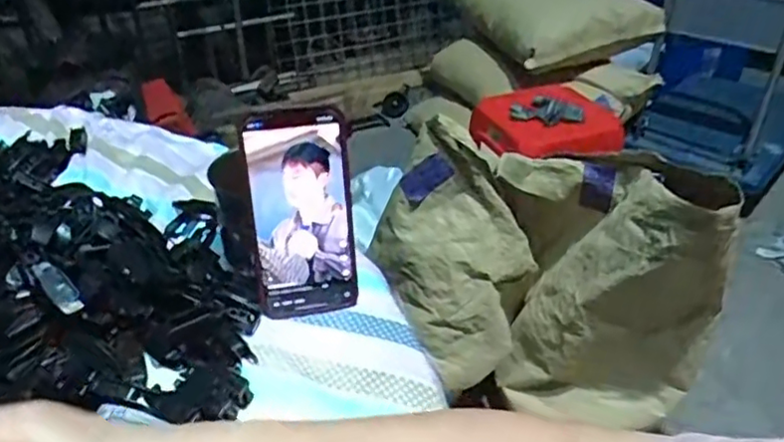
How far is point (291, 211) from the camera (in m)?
0.467
